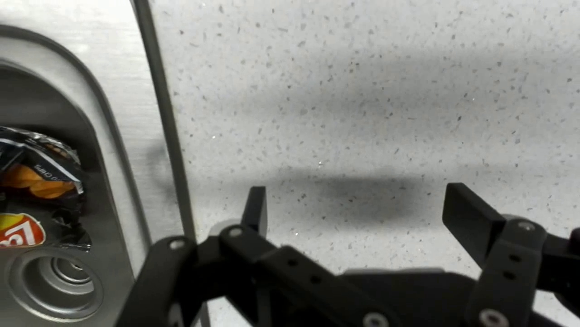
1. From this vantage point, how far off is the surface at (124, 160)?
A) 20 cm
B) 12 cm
A)
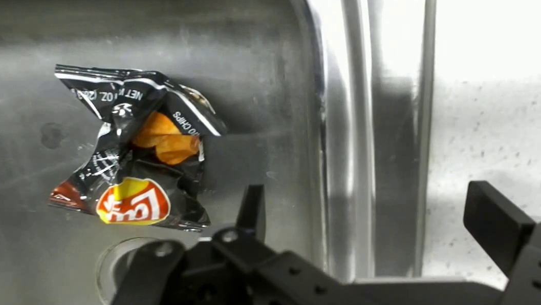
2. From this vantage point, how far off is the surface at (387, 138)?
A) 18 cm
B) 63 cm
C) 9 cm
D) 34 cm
A)
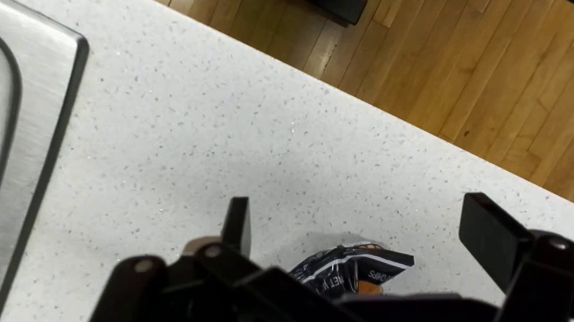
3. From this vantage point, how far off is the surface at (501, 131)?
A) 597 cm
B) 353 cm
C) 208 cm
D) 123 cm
D)
